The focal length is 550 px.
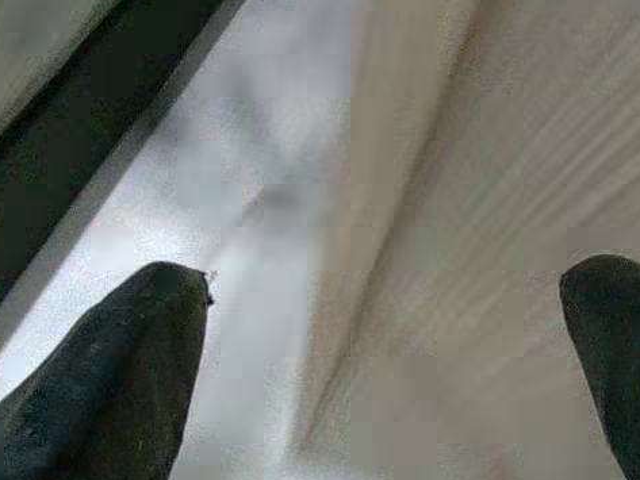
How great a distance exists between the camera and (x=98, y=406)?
0.204 ft

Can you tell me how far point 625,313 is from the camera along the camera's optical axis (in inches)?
3.19

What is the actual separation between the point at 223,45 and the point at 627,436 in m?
0.971

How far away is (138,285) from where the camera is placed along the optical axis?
0.273 ft

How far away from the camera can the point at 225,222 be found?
818mm

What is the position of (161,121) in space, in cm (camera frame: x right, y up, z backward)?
(-25.0, 18.8, -89.1)

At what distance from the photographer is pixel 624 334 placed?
81mm

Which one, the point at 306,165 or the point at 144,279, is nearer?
the point at 144,279

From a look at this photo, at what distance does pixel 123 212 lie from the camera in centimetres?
81.9

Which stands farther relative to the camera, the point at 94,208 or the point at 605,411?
the point at 94,208

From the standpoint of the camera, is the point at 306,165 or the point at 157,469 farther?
the point at 306,165

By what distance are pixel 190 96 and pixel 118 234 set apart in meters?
0.261

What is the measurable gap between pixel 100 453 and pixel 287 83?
91.0 cm

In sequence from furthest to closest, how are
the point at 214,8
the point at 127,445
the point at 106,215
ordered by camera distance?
the point at 214,8 → the point at 106,215 → the point at 127,445

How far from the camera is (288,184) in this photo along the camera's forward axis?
2.789 ft

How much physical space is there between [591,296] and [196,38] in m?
0.969

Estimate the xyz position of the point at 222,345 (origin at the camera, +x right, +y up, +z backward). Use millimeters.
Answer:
(-127, -139, -728)

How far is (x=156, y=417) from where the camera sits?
0.077 metres

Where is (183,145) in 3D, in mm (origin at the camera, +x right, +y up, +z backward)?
(-212, 146, -873)

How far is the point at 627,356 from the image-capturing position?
8.0 cm

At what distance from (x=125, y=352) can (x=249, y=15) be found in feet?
3.309

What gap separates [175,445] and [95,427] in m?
0.028

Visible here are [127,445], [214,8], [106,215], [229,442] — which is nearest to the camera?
[127,445]
